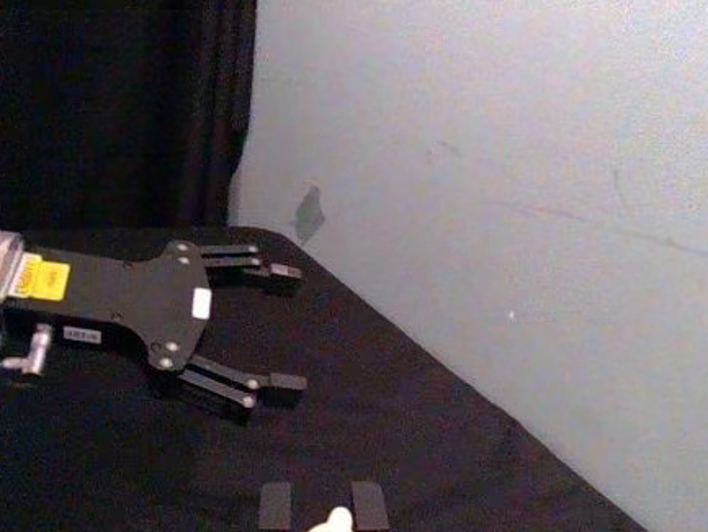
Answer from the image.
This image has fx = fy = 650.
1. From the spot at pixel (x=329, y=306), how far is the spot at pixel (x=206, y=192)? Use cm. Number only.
37.4
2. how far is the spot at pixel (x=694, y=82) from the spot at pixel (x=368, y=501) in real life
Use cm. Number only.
36.6
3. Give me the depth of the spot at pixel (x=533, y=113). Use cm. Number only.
50.7
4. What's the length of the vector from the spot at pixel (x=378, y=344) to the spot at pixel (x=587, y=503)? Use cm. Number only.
22.8
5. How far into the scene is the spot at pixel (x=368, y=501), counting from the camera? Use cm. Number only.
14.8
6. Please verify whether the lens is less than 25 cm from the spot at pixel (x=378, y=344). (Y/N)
N
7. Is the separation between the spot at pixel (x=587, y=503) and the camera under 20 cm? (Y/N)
N
